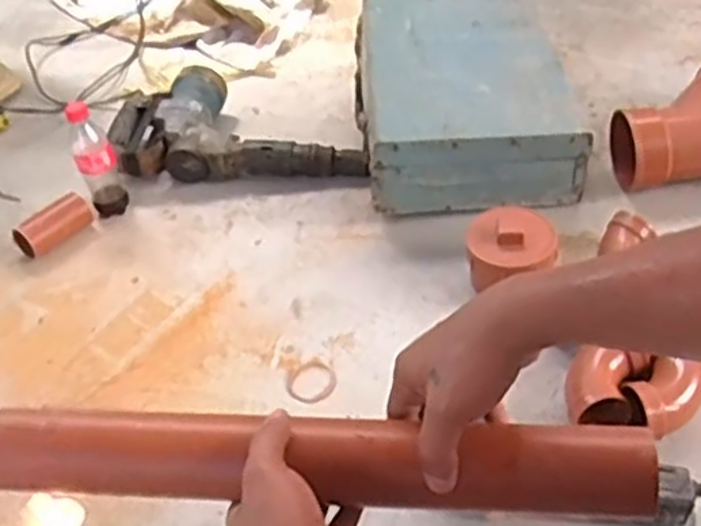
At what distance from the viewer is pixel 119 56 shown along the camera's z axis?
5.263 feet

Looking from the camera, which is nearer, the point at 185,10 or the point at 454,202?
the point at 454,202

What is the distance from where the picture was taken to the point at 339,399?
3.078 ft

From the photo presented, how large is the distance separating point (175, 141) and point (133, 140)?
12.9 centimetres

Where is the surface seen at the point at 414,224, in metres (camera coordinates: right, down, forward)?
(0.088, -0.053, 1.130)

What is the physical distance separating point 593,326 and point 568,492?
0.12 metres

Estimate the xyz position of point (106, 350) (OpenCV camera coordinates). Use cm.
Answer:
(-30.5, 10.8, 105.0)

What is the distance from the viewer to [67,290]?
1.13 m

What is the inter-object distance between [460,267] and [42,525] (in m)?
0.59

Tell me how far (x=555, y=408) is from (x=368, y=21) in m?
0.73

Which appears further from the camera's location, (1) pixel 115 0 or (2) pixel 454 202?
(1) pixel 115 0

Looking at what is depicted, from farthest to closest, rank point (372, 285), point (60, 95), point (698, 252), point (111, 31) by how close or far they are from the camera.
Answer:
1. point (111, 31)
2. point (60, 95)
3. point (372, 285)
4. point (698, 252)

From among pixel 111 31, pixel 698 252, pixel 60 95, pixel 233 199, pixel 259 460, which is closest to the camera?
pixel 698 252

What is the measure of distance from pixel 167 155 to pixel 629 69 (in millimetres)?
745

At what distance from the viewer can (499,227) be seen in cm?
98.8

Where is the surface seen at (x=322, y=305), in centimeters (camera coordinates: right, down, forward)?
(-3.6, 5.4, 105.7)

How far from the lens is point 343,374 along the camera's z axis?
3.165 feet

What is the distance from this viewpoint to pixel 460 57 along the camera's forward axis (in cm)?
122.0

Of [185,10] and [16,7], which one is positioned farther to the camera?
[16,7]

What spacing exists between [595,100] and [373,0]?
40.6 centimetres

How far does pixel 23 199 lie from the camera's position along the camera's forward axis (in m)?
1.29

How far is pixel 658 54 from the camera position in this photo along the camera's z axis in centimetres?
132.5

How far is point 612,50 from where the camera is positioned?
1.36 m
